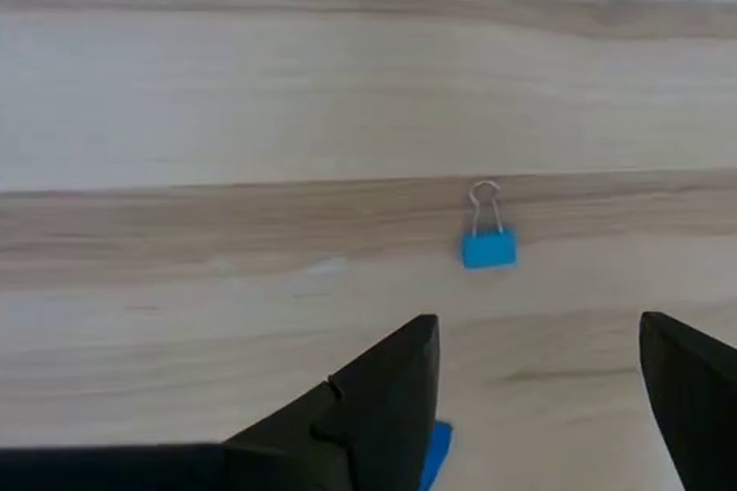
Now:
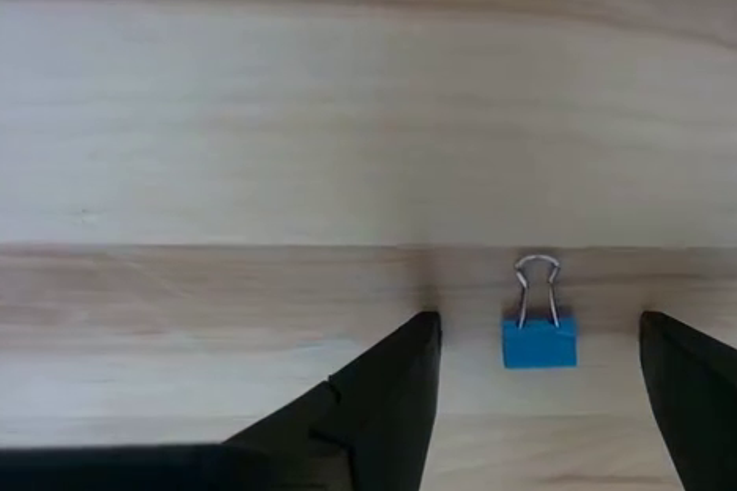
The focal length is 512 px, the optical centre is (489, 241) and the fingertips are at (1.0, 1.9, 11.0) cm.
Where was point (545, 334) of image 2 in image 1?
[493, 240]
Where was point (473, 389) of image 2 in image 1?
[442, 288]
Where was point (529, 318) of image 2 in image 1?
[481, 229]
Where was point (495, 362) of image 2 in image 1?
[458, 265]
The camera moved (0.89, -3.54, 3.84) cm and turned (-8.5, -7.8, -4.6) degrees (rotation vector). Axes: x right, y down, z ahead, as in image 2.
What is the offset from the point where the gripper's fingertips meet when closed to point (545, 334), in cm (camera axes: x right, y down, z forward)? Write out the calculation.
In image 1: (493, 240)
Lens distortion: small
Corrected for the turn = (493, 240) rotated by (8.5, 7.8, 4.6) degrees = (567, 166)
Parallax in y = 166 - 334 = -168 px
Pixels from centre = 166 - 241 = -75 px
Depth = (focal length * move down - pixels from centre * move ahead) / parallax = (512 * (-3.54) - (-75) * 3.84) / (-168) = (-1812.48 - (-288)) / (-168) = -1524.48 / (-168) = 9.1 cm
Right of the camera = (x - centre x) * depth / focal length = (545 - 489) * 9.1 / 512 = 1.0 cm
Down from the camera = (y - centre y) * depth / focal length = (334 - 241) * 9.1 / 512 = 1.7 cm
From the fingertips = (right, down, depth) - fingertips = (1.0, 1.7, 9.1) - (1.0, 1.9, 11.0) = (0.0, -0.2, -1.9) cm
Between the fingers? yes
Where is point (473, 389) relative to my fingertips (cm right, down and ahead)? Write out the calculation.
In image 1: (442, 288)
Lens distortion: small
Corrected for the turn = (442, 288) rotated by (8.5, 7.8, 4.6) degrees = (511, 211)
Parallax in y = 211 - 389 = -178 px
Pixels from centre = 211 - 241 = -30 px
Depth = (focal length * move down - pixels from centre * move ahead) / parallax = (512 * (-3.54) - (-30) * 3.84) / (-178) = (-1812.48 - (-115.2)) / (-178) = -1697.28 / (-178) = 9.5 cm
Right of the camera = (x - centre x) * depth / focal length = (473 - 489) * 9.5 / 512 = -0.3 cm
Down from the camera = (y - centre y) * depth / focal length = (389 - 241) * 9.5 / 512 = 2.7 cm
From the fingertips = (right, down, depth) - fingertips = (-0.3, 2.7, 9.5) - (1.0, 1.9, 11.0) = (-1.3, 0.8, -1.5) cm
Between the fingers? yes
